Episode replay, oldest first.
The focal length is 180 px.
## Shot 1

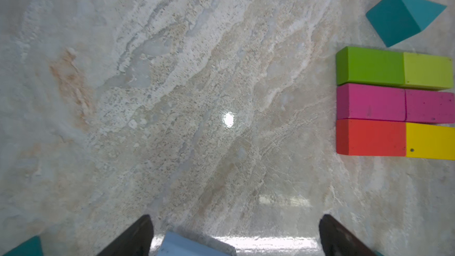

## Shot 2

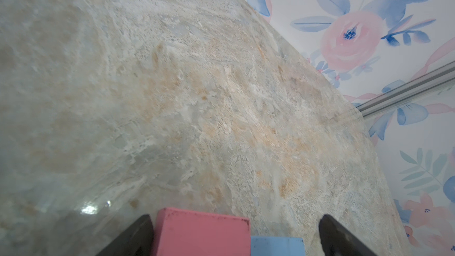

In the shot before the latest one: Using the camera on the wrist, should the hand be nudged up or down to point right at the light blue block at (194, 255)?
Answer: down
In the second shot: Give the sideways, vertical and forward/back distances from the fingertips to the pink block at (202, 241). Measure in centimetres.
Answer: left by 2.0, down by 1.6 and back by 0.1
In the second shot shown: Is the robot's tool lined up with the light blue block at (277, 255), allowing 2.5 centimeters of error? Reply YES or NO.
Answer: NO
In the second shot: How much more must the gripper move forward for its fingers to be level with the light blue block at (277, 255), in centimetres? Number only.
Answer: 1.1
